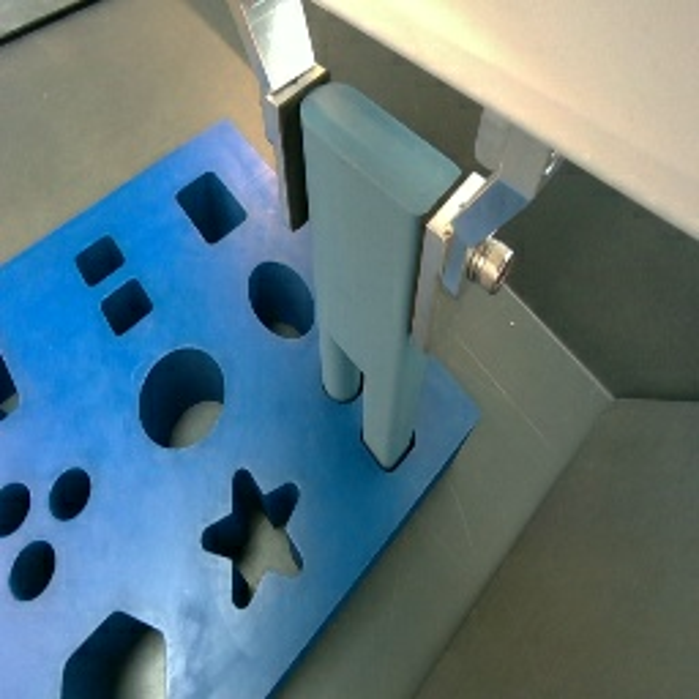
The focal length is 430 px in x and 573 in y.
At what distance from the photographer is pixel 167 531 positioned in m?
0.193

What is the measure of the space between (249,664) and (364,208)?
14.6cm

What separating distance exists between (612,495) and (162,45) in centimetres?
46.8

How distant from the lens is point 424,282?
117 mm

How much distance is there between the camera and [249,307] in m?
0.242

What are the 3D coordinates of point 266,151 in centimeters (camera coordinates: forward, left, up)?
(36.7, 6.5, 12.8)

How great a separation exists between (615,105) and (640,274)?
232 mm

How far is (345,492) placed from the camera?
20.4cm

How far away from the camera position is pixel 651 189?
0.066 meters

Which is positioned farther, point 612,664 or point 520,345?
point 520,345

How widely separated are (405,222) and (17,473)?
20.4 centimetres

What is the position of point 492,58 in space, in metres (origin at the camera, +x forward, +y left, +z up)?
(0.075, -0.027, 0.039)

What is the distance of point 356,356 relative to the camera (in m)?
0.168

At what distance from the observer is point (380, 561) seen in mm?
243

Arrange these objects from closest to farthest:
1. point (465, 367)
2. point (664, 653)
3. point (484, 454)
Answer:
point (664, 653) < point (484, 454) < point (465, 367)

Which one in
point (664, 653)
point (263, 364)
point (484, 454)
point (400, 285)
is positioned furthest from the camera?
point (484, 454)

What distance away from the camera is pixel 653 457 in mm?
224

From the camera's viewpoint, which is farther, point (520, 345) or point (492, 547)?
point (520, 345)

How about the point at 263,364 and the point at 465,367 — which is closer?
the point at 263,364

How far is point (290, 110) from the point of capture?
126 millimetres

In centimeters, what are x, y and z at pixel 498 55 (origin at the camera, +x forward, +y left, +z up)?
(7.4, -2.7, 3.9)

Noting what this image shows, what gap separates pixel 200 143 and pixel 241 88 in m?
0.130

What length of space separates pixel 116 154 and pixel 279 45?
29.7cm
